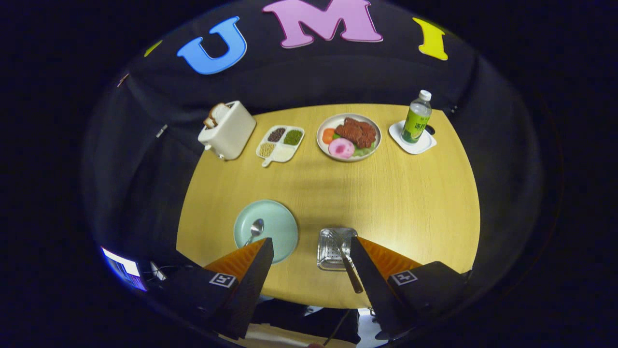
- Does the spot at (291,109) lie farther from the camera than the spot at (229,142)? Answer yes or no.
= Yes
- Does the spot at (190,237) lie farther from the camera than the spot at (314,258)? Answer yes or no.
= Yes
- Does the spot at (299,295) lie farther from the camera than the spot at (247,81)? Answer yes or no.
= No
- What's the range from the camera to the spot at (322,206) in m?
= 0.413
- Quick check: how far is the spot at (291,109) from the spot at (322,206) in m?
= 0.499
